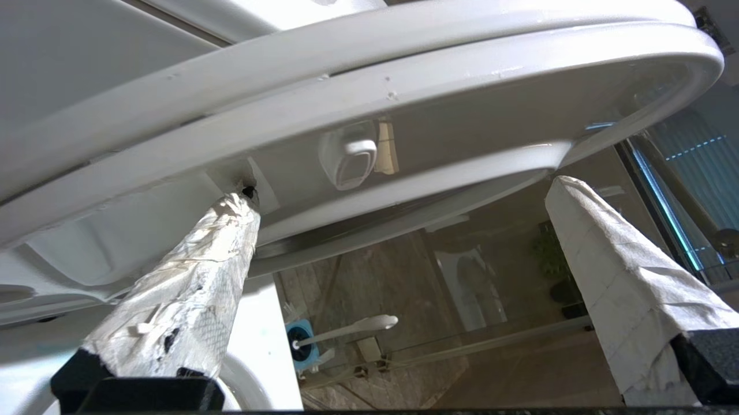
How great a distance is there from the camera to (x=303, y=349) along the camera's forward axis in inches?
33.00

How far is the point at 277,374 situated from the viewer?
51.0cm

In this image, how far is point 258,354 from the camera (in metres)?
0.499

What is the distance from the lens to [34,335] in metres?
0.324

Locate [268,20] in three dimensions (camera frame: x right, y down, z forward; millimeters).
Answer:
(-63, -123, 238)

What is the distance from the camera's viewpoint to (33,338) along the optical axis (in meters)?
0.321

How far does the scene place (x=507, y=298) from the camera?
1.507m

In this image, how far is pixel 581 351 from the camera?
4.355 feet

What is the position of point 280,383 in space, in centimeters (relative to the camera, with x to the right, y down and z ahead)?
(-11.7, 23.2, 50.6)

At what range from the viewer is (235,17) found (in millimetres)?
220

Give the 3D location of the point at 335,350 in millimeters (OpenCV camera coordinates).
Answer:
(-70, 305, 829)

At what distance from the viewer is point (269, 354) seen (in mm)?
512
